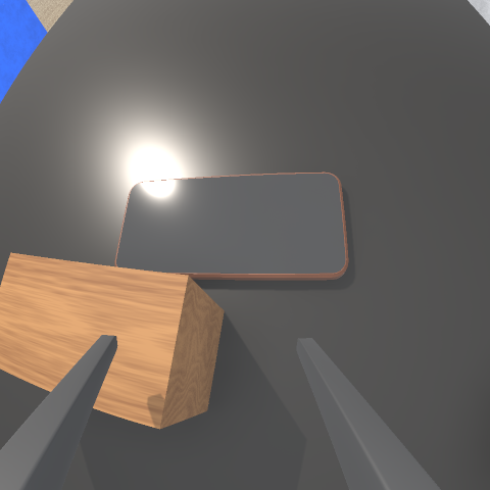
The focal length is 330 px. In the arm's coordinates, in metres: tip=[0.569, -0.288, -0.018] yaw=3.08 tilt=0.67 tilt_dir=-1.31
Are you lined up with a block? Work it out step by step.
Block: at (113, 302)
Going straight down, the gripper lands at: (241, 357)
Error right in the image ≈ -0.041 m
Error up in the image ≈ 0.017 m
Image right, in the arm's axes = (cos(yaw), sin(yaw)) = (cos(3.08), sin(3.08)) = (-0.998, 0.062)
Image up, in the arm's axes = (-sin(yaw), cos(yaw)) = (-0.062, -0.998)
Move = error right × image right + error up × image up = -0.041 × (-0.998, 0.062) + 0.017 × (-0.062, -0.998) = (0.040, -0.020) m
Target = tip + move = (0.569, -0.288) + (0.040, -0.020) = (0.609, -0.308) m
Distance to move = √(0.040² + (-0.020)²) = 0.045 m
Lined up (within 0.02 m)? 0.045 ≥ 0.02, so no
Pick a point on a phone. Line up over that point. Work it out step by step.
Phone: at (237, 227)
Going straight down, the gripper lands at: (241, 357)
Error right in the image ≈ -0.001 m
Error up in the image ≈ 0.076 m
Image right, in the arm's axes = (cos(yaw), sin(yaw)) = (cos(3.08), sin(3.08)) = (-0.998, 0.062)
Image up, in the arm's axes = (-sin(yaw), cos(yaw)) = (-0.062, -0.998)
Move = error right × image right + error up × image up = -0.001 × (-0.998, 0.062) + 0.076 × (-0.062, -0.998) = (-0.004, -0.076) m
Target = tip + move = (0.569, -0.288) + (-0.004, -0.076) = (0.565, -0.364) m
Distance to move = √((-0.004)² + (-0.076)²) = 0.076 m
Lined up before the move (within 0.02 m)? 0.076 ≥ 0.02, so no
